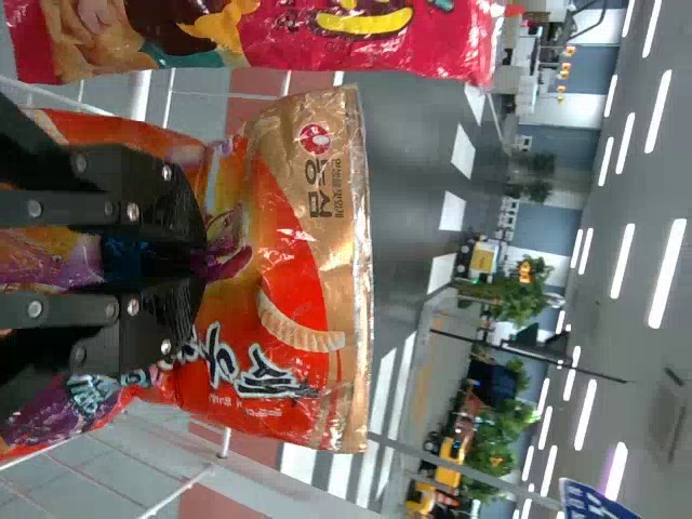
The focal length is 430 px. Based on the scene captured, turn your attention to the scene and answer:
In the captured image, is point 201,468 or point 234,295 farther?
point 201,468

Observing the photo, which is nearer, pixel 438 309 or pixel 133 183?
pixel 133 183

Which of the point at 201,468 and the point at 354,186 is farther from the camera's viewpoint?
the point at 201,468

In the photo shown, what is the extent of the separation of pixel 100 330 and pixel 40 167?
0.148ft

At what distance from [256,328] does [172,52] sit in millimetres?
126

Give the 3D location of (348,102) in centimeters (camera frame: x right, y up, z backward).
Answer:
(-0.1, 6.2, -17.0)

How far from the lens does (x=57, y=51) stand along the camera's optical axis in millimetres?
192

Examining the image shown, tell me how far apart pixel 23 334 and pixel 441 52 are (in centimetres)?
18.9

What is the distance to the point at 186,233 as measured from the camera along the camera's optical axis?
0.157 metres

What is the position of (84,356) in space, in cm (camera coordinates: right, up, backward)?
(-7.2, -2.7, -11.4)

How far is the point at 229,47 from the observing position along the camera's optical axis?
0.181 meters

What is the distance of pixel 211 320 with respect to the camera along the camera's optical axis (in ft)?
0.543

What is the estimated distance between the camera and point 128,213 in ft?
0.418

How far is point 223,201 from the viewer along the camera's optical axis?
0.174 m

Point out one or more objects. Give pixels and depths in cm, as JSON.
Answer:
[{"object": "orange-and-gold foil snack bag", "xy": [315, 271], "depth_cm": 16.3}]

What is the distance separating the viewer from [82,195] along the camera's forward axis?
111mm

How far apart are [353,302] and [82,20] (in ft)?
0.537

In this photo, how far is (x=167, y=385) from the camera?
171mm
